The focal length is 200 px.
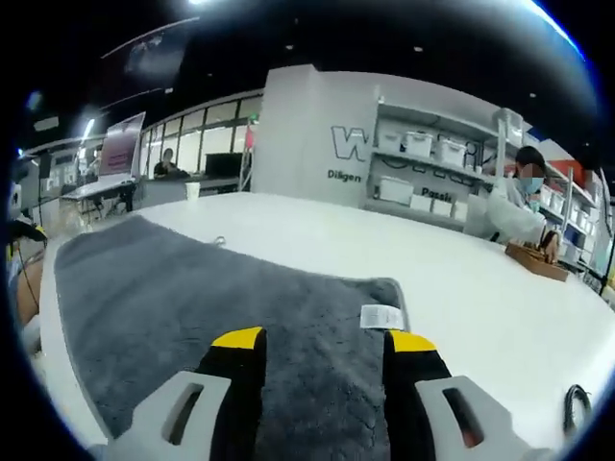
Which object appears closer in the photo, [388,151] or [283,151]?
[388,151]

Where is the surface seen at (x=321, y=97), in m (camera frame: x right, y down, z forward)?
(0.053, -1.975, 2.337)

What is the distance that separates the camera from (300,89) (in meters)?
2.281

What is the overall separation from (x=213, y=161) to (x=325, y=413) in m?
3.903

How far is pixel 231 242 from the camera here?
0.398 metres

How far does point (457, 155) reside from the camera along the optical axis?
1.579m

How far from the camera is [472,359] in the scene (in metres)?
0.151

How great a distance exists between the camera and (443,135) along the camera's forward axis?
2.014 meters

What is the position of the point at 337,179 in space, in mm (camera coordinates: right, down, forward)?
(267, -795, 2605)

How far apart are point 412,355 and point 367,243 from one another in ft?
1.450

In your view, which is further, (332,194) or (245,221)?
(332,194)

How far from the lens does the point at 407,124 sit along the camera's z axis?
2090 mm

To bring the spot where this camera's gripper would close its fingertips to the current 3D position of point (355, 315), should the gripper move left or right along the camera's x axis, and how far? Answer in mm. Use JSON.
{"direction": "right", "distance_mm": 32}

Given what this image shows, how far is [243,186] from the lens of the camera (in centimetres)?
268.6

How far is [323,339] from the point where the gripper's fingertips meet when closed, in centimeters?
6.8

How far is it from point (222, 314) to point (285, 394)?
0.113 m

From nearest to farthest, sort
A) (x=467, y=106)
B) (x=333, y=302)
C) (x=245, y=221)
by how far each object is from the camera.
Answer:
(x=333, y=302) → (x=245, y=221) → (x=467, y=106)

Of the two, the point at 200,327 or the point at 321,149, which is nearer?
the point at 200,327

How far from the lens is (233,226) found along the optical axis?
1.657ft

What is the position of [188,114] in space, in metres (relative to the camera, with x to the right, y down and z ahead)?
(-3.155, -3.053, 3.543)

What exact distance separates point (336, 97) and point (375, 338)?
9.678ft

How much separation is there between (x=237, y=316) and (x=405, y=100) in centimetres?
294.5

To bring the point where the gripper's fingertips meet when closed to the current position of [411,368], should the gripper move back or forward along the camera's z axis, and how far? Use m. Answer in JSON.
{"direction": "back", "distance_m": 0.062}

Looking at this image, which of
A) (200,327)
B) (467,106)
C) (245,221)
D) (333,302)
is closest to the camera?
(200,327)

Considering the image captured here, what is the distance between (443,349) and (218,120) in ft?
15.184

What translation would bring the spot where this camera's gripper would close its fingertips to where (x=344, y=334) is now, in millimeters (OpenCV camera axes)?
(16, 41, 61)

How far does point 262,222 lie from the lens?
573mm
